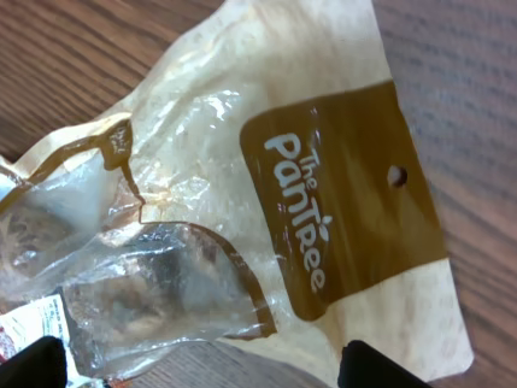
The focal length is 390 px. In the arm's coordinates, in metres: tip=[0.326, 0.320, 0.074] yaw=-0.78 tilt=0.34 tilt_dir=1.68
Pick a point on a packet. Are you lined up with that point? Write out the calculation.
Packet: pixel (203, 217)
Spot straight below the gripper: (247, 274)
Offset right in the image ≈ -0.018 m
Offset up in the image ≈ 0.020 m
Image right, in the arm's axes = (cos(yaw), sin(yaw)) = (cos(-0.78), sin(-0.78)) = (0.711, -0.703)
Image up, in the arm's axes = (-sin(yaw), cos(yaw)) = (0.703, 0.711)
Move = offset right × image right + offset up × image up = -0.018 × (0.711, -0.703) + 0.020 × (0.703, 0.711) = (0.001, 0.027) m
Target = tip + move = (0.326, 0.320) + (0.001, 0.027) = (0.327, 0.347) m
Length of the move = √(0.001² + 0.027²) = 0.027 m
Lined up (within 0.02 m)? 0.027 ≥ 0.02, so no
